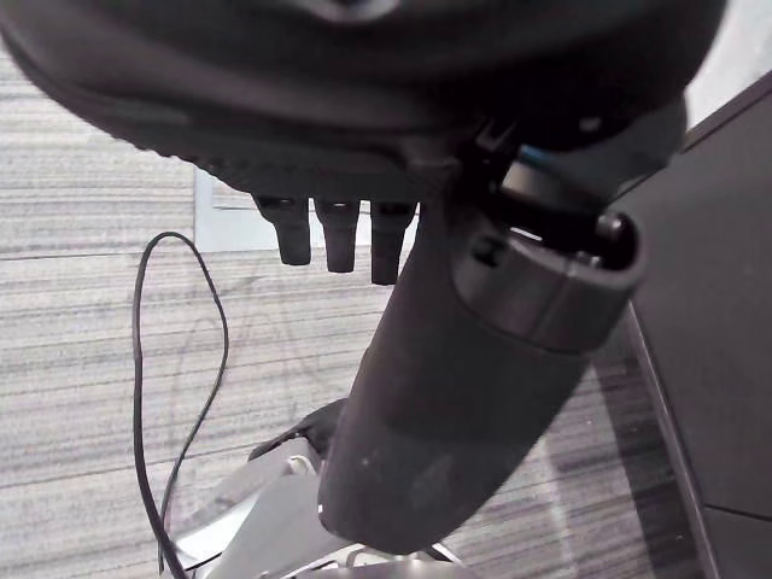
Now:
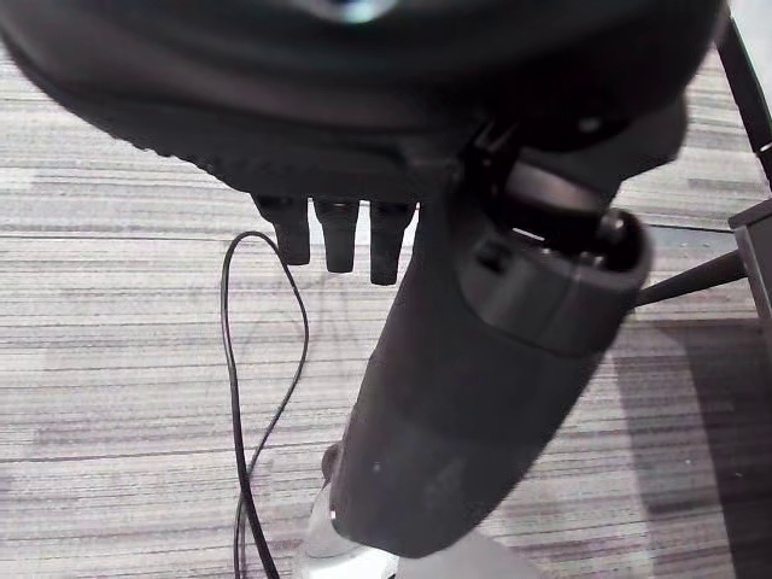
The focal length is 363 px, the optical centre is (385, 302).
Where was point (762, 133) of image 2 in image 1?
out of view
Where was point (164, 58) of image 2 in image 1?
on the gripper
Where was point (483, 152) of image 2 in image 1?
on the gripper
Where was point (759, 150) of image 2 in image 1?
out of view
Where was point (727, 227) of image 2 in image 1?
out of view
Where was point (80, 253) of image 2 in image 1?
hidden
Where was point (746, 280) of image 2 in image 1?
out of view
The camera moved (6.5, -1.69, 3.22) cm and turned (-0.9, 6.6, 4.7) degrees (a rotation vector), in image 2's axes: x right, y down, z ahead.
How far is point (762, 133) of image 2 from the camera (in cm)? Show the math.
Match in image 1: out of view, so can't triangulate
Depth by eye ≈ 59.6 cm
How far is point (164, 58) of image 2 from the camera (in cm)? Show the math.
Match in image 1: it moves with the camera, so can't triangulate
Depth by eye ≈ 4.3 cm
